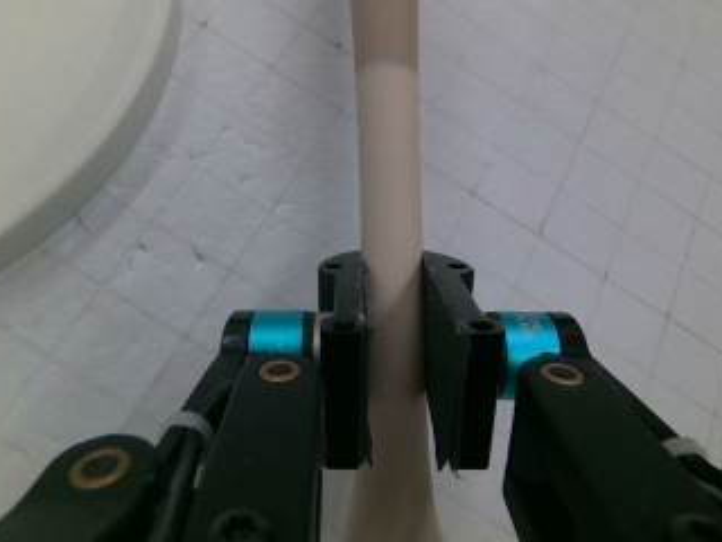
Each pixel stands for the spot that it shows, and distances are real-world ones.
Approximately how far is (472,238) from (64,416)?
0.382 feet

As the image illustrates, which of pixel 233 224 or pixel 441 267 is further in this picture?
pixel 233 224

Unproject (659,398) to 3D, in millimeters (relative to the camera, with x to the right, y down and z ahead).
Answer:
(89, 38, 148)

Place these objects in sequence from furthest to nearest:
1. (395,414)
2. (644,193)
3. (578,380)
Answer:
(644,193)
(395,414)
(578,380)

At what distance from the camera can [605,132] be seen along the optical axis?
0.170 m

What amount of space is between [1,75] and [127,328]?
0.228 ft

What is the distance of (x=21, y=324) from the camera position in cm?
11.3

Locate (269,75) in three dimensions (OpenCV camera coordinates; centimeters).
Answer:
(-2.7, -5.8, 14.5)

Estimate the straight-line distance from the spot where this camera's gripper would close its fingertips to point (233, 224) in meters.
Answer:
0.048

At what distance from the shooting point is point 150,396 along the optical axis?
11.5 cm

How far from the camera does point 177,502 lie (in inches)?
2.16

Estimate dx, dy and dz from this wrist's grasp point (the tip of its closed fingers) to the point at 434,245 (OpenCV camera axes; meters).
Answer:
(0.016, -0.015, 0.029)

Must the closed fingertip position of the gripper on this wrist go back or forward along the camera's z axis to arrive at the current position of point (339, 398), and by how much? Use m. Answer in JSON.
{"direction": "back", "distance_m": 0.034}

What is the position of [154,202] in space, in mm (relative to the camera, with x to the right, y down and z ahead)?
(-55, -18, 128)

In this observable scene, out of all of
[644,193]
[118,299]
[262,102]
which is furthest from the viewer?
[644,193]

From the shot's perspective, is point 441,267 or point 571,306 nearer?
point 441,267

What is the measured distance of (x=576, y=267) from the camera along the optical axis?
0.153 meters

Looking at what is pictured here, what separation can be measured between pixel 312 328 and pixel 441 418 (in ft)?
0.094

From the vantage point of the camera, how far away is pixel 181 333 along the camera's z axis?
0.121 metres

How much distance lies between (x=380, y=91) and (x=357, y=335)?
59 millimetres

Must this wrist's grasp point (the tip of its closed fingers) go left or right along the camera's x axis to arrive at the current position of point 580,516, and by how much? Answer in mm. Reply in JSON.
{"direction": "right", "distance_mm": 19}

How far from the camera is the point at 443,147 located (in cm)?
15.3

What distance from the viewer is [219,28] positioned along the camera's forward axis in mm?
146

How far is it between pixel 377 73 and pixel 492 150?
2.42 inches

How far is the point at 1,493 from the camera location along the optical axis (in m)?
0.103

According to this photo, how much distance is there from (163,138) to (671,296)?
0.162 metres

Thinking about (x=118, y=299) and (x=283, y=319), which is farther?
(x=118, y=299)
